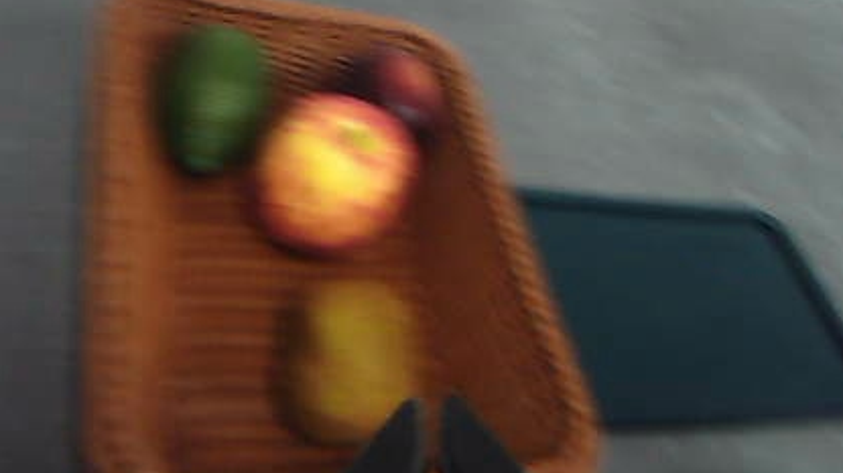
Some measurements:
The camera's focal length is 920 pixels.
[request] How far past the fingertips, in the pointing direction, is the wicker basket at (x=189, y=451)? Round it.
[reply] ~20 cm
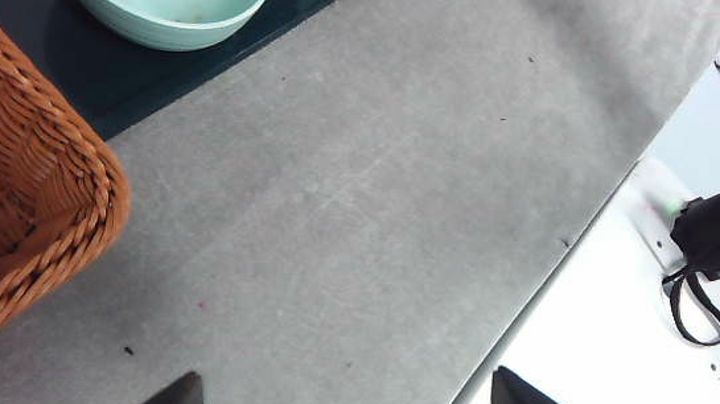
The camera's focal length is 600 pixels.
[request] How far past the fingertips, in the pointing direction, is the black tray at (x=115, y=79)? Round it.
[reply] ~25 cm
